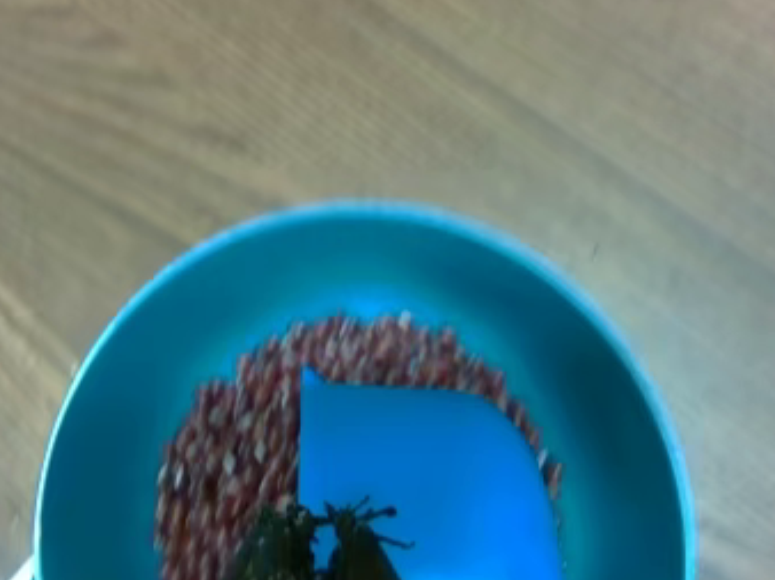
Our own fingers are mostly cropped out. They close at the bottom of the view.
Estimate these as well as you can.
Operator: Is the blue bowl at pixel (361,257) left or right of the gripper, and by how much? In cm, please.
Robot: 0.9 to the right
Operator: Is the small blue scoop at pixel (420,450) left or right of the gripper, and by how much? In cm, please.
Robot: 1.6 to the right
Operator: What is the projected distance from the fingertips to the blue bowl at pixel (361,257) along the approach direction? In cm, please.
Robot: 14.4
Operator: How far in front of the tool tip does the small blue scoop at pixel (420,450) sit along the gripper's pointing direction, ignoring sideways offset? In cm, please.
Robot: 4.0
